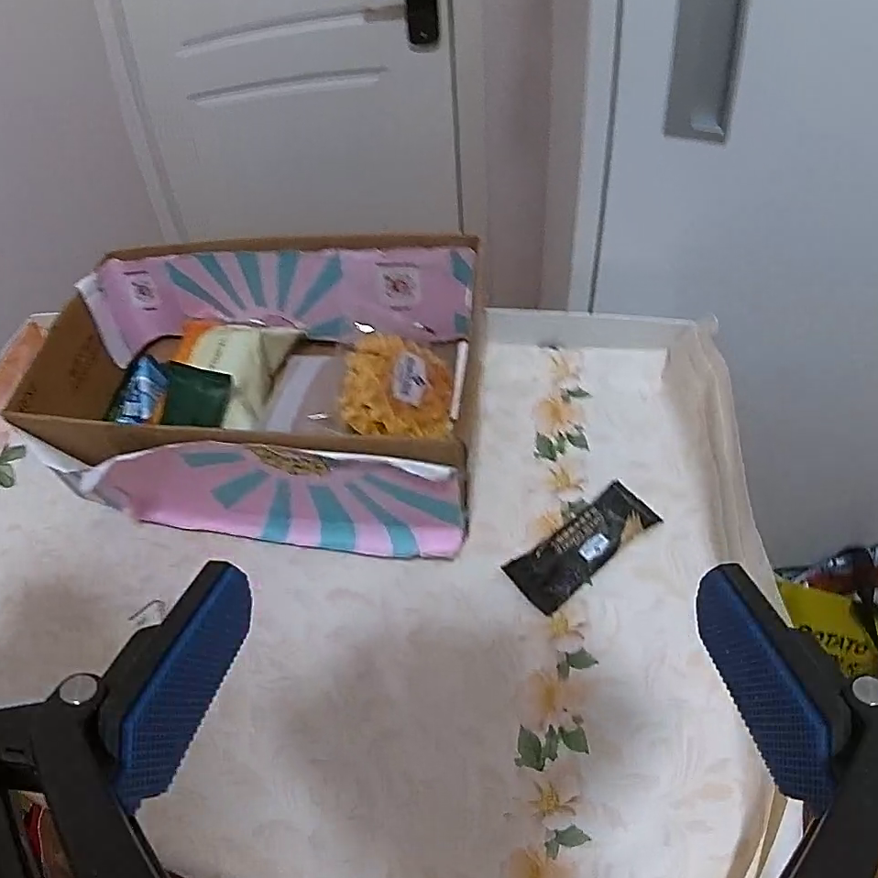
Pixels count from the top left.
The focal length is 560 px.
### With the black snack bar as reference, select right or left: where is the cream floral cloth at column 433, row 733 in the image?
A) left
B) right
A)

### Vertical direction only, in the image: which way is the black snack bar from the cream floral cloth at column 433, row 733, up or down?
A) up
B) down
A)

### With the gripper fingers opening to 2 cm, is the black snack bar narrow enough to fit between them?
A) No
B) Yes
A)

